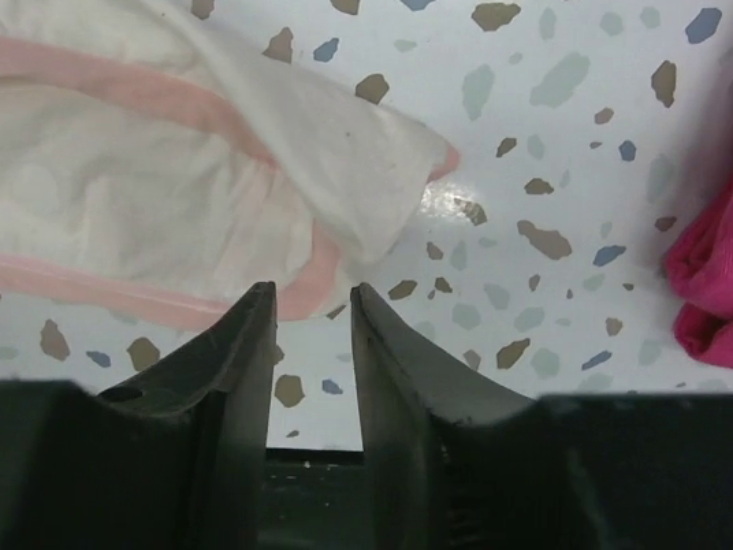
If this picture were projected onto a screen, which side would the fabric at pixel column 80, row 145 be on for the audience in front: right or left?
left
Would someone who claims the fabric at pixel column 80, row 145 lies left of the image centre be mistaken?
no
